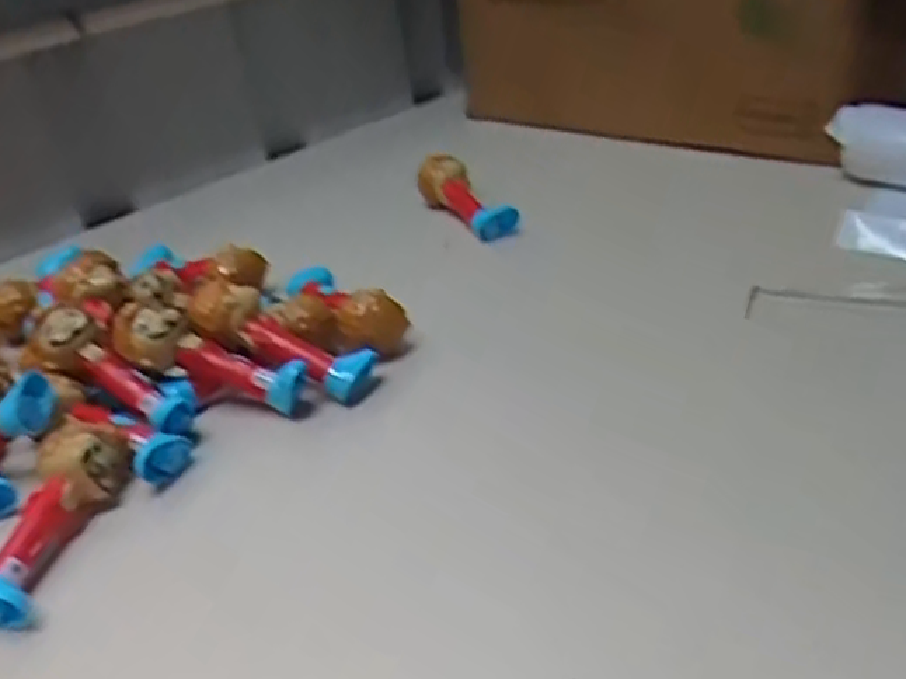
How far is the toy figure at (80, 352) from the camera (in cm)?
56.1
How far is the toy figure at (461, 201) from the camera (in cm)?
77.7
